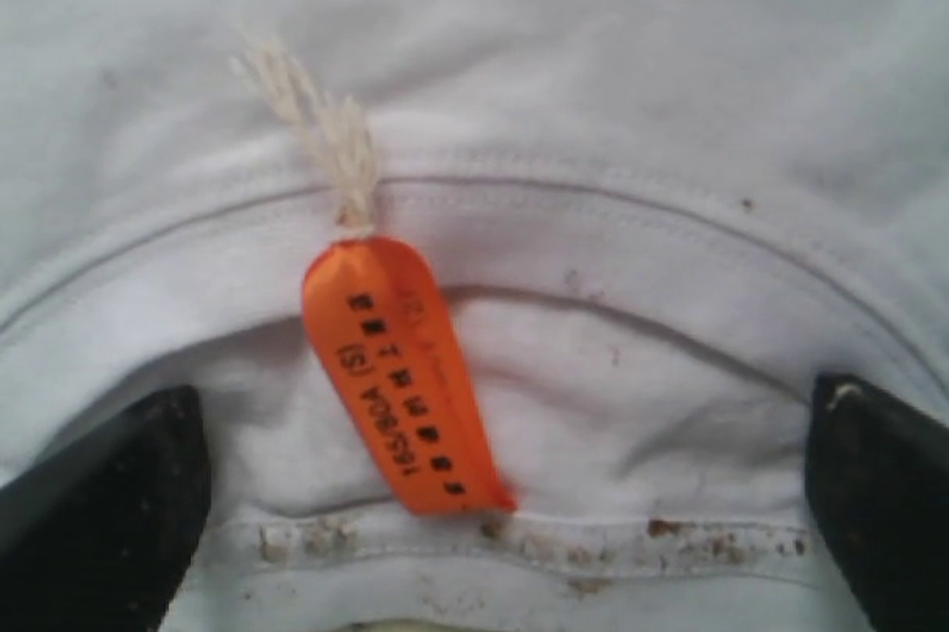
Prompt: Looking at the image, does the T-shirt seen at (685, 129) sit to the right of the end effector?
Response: yes

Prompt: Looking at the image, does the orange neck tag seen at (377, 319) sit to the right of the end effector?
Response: no

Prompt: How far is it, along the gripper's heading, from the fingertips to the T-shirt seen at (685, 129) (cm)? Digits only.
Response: 0.7

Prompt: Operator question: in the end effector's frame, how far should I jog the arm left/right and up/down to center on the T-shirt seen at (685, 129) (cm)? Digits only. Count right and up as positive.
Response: 2.5, 4.7

